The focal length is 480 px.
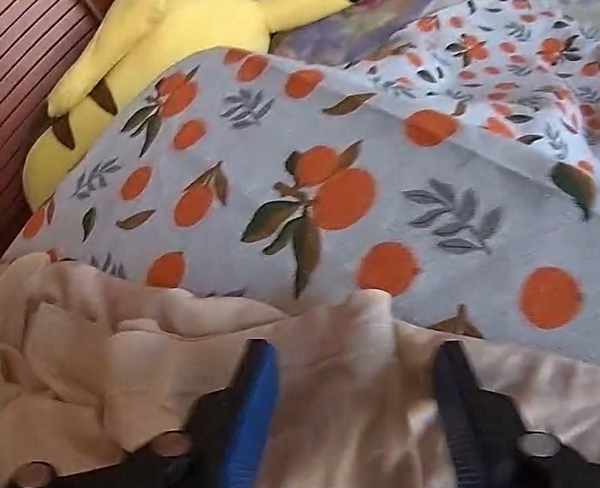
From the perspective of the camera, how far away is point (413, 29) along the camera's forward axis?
1.709 feet

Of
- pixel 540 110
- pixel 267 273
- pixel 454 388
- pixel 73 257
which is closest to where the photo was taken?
pixel 454 388

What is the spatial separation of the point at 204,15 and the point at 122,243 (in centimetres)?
35.6

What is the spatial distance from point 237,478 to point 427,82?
0.463 meters

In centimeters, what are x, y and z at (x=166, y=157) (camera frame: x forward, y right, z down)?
(25.1, -7.1, -4.5)

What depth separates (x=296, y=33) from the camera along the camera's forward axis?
55.0 centimetres

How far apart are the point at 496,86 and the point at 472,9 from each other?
145 millimetres

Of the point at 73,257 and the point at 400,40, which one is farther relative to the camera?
the point at 400,40

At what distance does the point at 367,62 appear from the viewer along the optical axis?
1.484ft

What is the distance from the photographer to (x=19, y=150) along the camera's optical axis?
64.5cm

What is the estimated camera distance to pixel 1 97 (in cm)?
59.0

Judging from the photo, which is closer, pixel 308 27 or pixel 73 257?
pixel 73 257

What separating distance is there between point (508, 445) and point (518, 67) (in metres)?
0.512

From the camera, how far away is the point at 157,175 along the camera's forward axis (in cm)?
24.7

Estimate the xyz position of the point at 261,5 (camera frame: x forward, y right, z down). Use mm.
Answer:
(527, -50, -276)

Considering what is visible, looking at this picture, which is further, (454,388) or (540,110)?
(540,110)

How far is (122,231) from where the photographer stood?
0.780 ft

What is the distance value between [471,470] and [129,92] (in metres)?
0.497

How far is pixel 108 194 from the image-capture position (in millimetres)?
260

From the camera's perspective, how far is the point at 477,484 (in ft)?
0.233

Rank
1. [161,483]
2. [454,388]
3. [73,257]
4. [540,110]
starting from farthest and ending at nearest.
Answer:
1. [540,110]
2. [73,257]
3. [454,388]
4. [161,483]

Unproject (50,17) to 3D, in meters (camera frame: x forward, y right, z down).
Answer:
(0.583, -0.365, -0.315)

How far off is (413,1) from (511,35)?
0.128 meters
